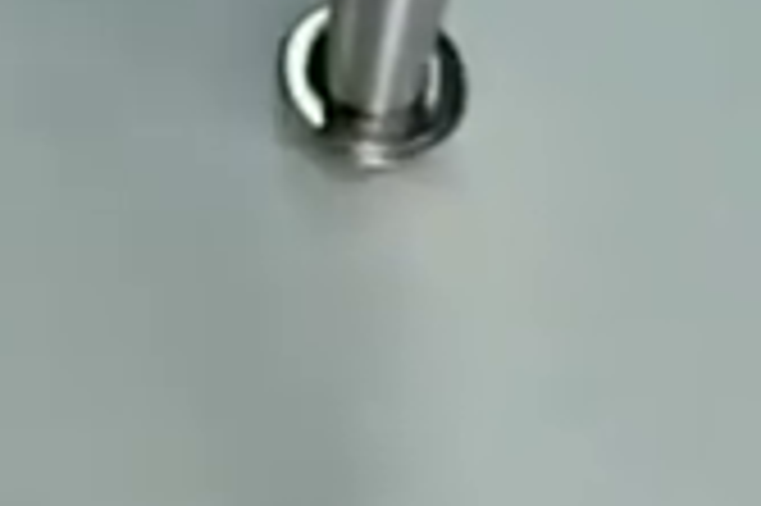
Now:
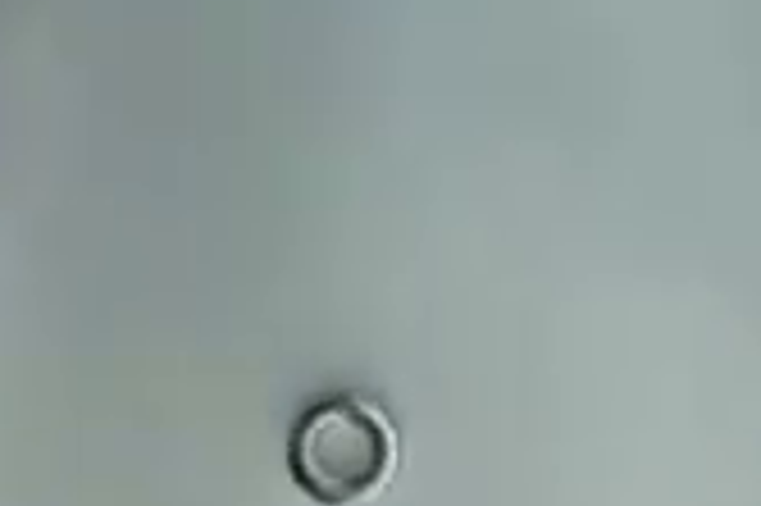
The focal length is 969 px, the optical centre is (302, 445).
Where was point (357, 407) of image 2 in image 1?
out of view
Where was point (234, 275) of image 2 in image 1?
out of view
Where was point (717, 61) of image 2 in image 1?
out of view
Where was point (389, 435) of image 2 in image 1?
out of view
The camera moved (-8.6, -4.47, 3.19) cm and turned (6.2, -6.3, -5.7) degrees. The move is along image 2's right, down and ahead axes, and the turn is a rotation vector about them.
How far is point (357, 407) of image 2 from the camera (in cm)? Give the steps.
In image 1: out of view, so can't triangulate
Depth ≈ 17.1 cm
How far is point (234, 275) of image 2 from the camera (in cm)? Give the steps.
In image 1: out of view, so can't triangulate
Depth ≈ 18.1 cm
